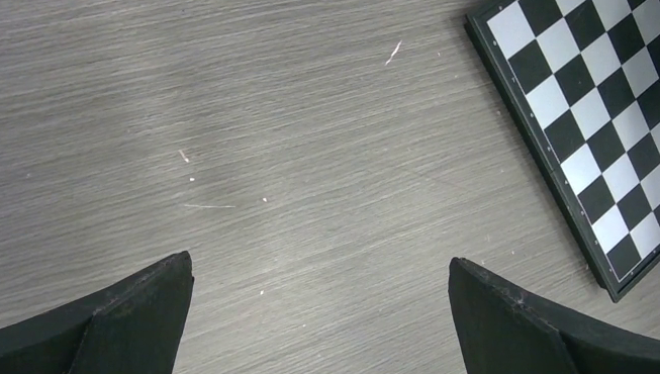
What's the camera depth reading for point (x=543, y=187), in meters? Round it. The depth is 0.42 m.
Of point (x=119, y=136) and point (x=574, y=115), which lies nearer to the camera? That's point (x=119, y=136).
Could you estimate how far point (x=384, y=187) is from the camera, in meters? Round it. Somewhere near 0.37 m.
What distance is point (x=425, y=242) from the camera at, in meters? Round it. That's 0.38 m.
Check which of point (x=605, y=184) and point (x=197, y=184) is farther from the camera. Point (x=605, y=184) is farther.
